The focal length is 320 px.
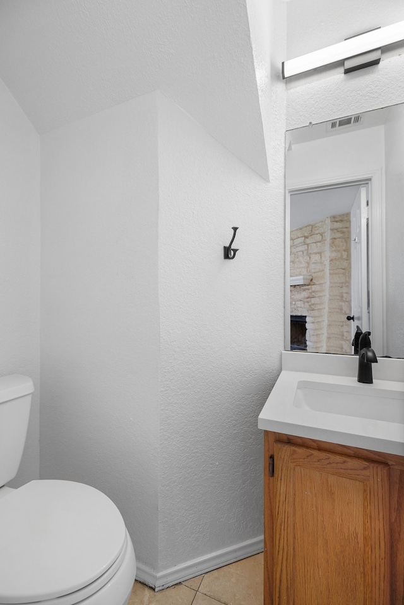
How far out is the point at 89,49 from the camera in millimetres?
1224

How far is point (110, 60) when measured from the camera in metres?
1.23

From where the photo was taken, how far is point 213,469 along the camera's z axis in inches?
53.9

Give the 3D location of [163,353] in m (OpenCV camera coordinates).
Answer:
(-0.15, 0.20, 1.27)

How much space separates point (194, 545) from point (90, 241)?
1.36m

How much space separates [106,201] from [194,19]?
71 centimetres

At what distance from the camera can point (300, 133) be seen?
1490 mm

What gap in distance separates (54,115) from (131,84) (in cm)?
45

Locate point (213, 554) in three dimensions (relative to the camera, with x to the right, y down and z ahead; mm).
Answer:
(47, 1066, 1372)

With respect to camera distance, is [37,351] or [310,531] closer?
[310,531]

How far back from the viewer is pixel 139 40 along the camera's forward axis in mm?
1149

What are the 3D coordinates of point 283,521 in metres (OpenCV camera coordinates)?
(0.24, 0.64, 0.95)

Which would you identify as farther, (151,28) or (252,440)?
(252,440)

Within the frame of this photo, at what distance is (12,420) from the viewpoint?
1226 mm

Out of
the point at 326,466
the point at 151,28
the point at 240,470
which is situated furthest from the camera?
the point at 240,470

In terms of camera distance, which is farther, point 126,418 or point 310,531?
point 126,418

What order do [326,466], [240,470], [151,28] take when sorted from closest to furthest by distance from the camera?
[326,466], [151,28], [240,470]

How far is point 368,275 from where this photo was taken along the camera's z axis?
4.49 feet

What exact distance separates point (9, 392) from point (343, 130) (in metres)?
1.73

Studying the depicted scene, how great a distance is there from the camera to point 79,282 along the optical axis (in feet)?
4.84

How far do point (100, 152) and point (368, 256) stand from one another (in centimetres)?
123

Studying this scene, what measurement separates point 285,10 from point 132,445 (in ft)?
6.82

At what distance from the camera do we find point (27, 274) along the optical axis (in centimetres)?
155
